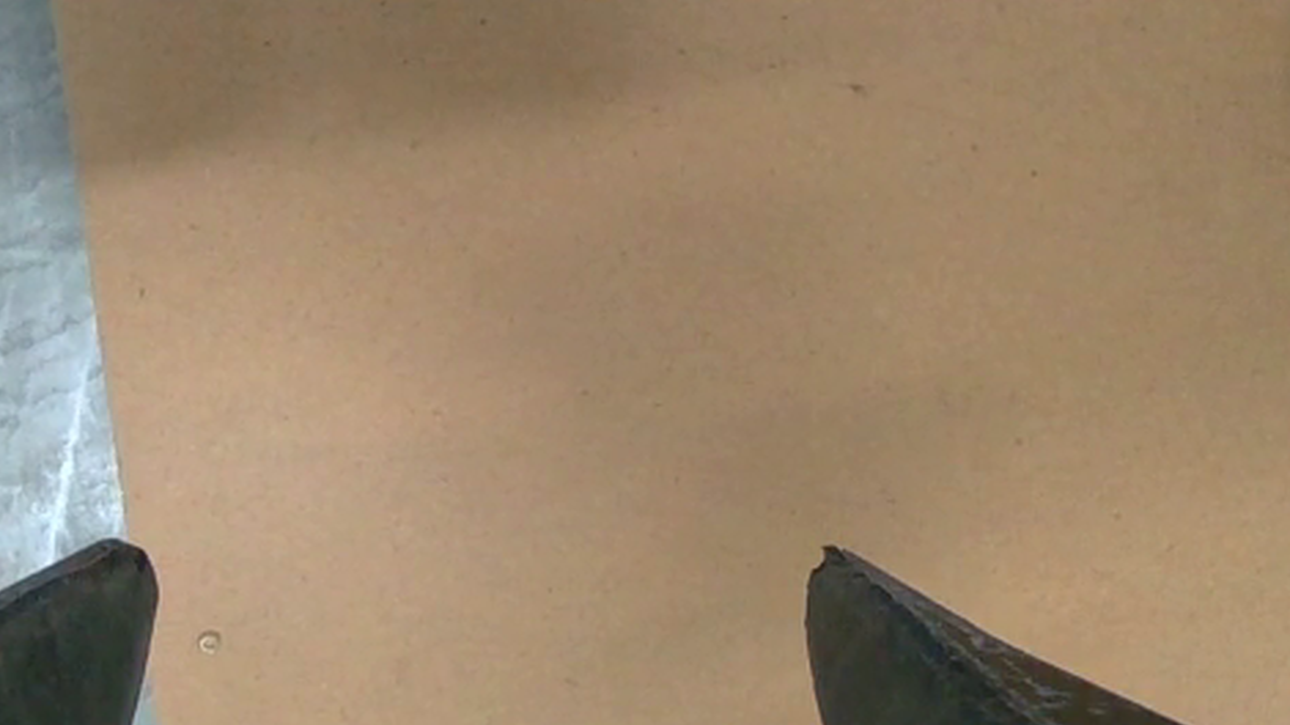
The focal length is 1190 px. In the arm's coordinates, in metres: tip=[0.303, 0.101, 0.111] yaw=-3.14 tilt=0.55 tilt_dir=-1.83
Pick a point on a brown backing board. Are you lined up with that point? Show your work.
Brown backing board: at (778, 160)
Going straight down, the gripper lands at: (415, 341)
Offset right in the picture ~ 0.074 m
Offset up in the picture ~ 0.036 m
Picture right, in the arm's axes = (cos(yaw), sin(yaw)) = (cos(-3.14), sin(-3.14)) = (-1.000, -0.002)
Picture up, in the arm's axes = (-sin(yaw), cos(yaw)) = (0.002, -1.000)
Move = offset right * picture right + offset up * picture up = 0.074 * (-1.000, -0.002) + 0.036 * (0.002, -1.000) = (-0.074, -0.036) m
New position = tip + move = (0.303, 0.101) + (-0.074, -0.036) = (0.229, 0.065) m
Length of the move = sqrt((-0.074)**2 + (-0.036)**2) = 0.082 m
Lined up (within 0.02 m)? 0.082 >= 0.02, so no
